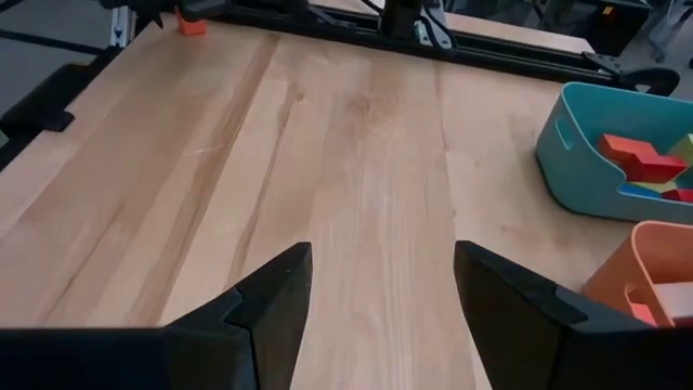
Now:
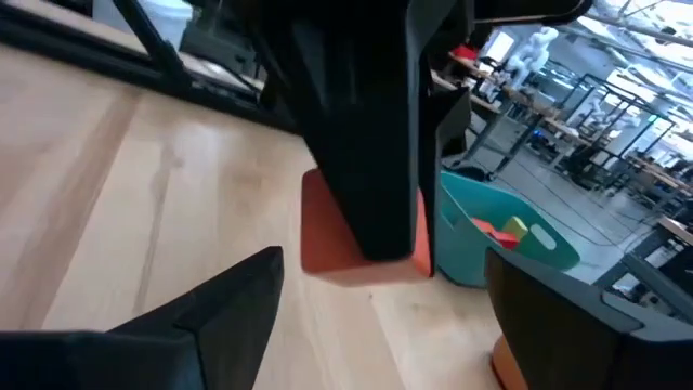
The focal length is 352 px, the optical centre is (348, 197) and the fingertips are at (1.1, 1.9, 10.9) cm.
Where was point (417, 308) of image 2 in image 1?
[505, 229]
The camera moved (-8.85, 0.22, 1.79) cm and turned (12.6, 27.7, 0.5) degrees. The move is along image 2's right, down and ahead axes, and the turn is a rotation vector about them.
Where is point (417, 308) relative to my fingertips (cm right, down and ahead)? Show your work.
Same point in image 1: (505, 229)
Lens distortion: small
With the camera's turn undone = (505, 229) rotated by (-12.6, -27.7, -0.5) degrees = (328, 304)
Shift in x = 328 - 417 = -89 px
Pixels from centre = 328 - 348 = -20 px
Depth = (focal length * move right - pixels from centre * move ahead) / shift = (352 * (-8.85) - (-20) * 1.79) / (-89) = (-3115.2 - (-35.8)) / (-89) = -3079.4 / (-89) = 34.6 cm
Right of the camera = (x - centre x) * depth / focal length = (417 - 348) * 34.6 / 352 = 6.8 cm
Down from the camera = (y - centre y) * depth / focal length = (308 - 197) * 34.6 / 352 = 10.9 cm
Offset = (right, down, depth) - fingertips = (6.8, 10.9, 34.6) - (1.1, 1.9, 10.9) = (5.7, 9.0, 23.7) cm
Between the fingers? no
